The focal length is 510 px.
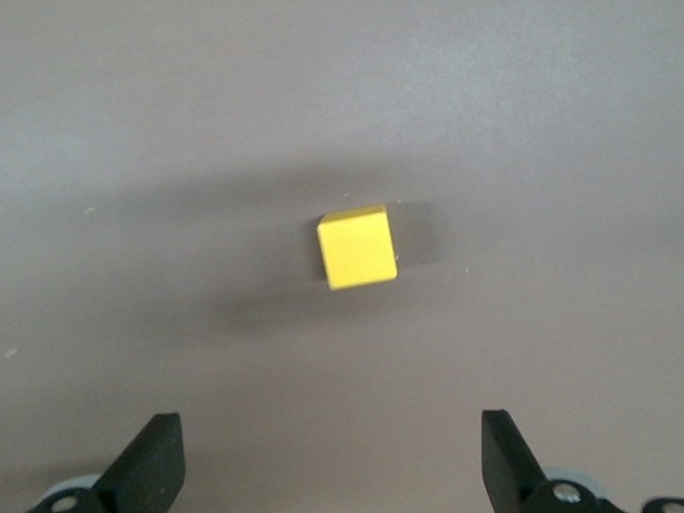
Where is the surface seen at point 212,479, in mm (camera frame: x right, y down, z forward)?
(-118, 204, 477)

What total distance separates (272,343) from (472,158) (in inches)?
8.95

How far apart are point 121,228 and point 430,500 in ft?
1.189

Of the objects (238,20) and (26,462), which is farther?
(26,462)

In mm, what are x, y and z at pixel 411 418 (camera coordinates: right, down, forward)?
(61, 142, 450)

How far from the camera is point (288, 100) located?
1.294 ft

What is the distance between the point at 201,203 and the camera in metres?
0.418

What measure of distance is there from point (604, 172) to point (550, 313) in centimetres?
12.2

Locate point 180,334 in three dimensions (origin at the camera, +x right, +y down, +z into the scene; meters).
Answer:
(-0.138, 0.067, 0.446)

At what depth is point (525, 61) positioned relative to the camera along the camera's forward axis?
0.374 m

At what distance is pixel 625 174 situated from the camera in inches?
15.29

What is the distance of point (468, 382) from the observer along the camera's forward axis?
17.26 inches

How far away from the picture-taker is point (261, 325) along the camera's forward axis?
0.439m

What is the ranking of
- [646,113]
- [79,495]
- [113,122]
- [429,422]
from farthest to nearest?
[429,422]
[113,122]
[646,113]
[79,495]

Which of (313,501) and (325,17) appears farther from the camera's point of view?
(313,501)

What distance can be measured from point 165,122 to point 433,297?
25.8 centimetres

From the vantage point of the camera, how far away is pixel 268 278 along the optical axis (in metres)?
0.429

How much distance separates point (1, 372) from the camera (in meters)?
0.467

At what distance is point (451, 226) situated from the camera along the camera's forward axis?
16.08 inches

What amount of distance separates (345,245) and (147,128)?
185mm

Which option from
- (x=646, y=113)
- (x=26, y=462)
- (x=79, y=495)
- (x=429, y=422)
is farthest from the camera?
(x=26, y=462)

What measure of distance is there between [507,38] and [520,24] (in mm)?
14
